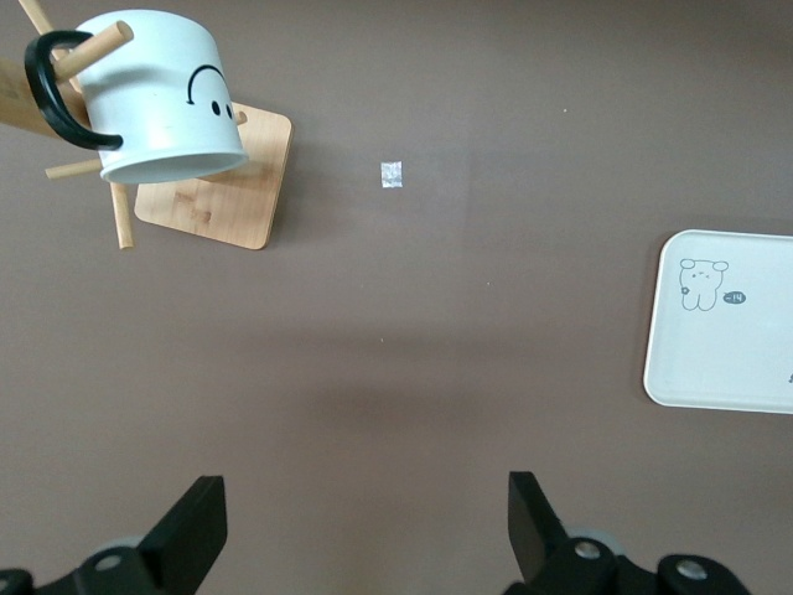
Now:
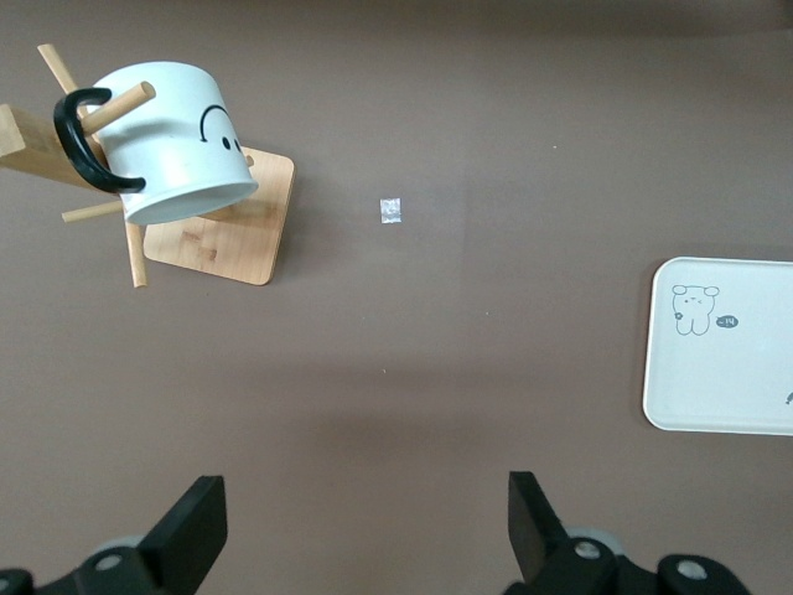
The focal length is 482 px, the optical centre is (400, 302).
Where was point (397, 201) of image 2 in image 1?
[398, 165]
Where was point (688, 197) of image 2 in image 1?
[702, 167]
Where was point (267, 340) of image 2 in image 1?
[262, 306]
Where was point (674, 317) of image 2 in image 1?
[680, 292]
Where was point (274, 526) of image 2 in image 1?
[269, 491]
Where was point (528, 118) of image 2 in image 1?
[538, 79]
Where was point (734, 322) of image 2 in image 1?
[741, 299]
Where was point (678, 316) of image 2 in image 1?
[684, 291]
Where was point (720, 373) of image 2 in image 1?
[724, 350]
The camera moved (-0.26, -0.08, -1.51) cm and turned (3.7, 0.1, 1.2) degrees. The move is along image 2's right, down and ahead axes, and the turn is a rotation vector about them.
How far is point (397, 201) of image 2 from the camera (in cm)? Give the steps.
In image 1: (398, 165)
Lens distortion: small
Without the rotation = (398, 165) rotated by (-3.7, -0.1, -1.2) degrees = (395, 198)
Disparity in y = 198 − 201 = -3 px, too small to triangulate
Depth ≈ 59.3 cm
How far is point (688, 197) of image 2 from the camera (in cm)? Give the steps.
In image 1: (702, 167)
Lens distortion: small
Without the rotation = (702, 167) rotated by (-3.7, -0.1, -1.2) degrees = (693, 194)
Disparity in x = 693 − 688 = 5 px, too small to triangulate
Depth ≈ 59.4 cm
